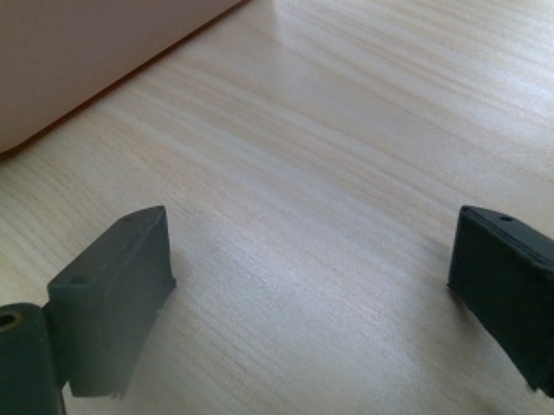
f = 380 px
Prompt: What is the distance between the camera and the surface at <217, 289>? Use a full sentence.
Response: The camera is separated from the surface at <217, 289> by 4.0 in.

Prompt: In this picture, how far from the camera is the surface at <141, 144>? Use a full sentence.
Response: From the viewpoint of this photo, the surface at <141, 144> is 4.9 in away.

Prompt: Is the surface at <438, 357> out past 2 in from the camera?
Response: Yes.

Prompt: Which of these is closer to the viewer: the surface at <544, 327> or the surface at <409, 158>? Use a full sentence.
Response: Checking the surface at <544, 327> against the surface at <409, 158>, the one with less depth is the surface at <544, 327>.

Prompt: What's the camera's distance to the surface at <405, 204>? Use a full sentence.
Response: The estimated depth of the surface at <405, 204> from the camera is 4.5 in.

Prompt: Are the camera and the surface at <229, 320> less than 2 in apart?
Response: No.

